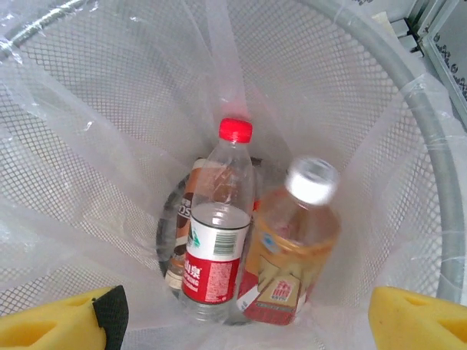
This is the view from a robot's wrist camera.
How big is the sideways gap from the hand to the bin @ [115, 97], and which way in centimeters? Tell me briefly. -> For the bin: 9.8 cm left.
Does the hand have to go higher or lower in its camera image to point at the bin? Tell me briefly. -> Should be up.
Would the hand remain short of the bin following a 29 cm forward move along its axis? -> nope
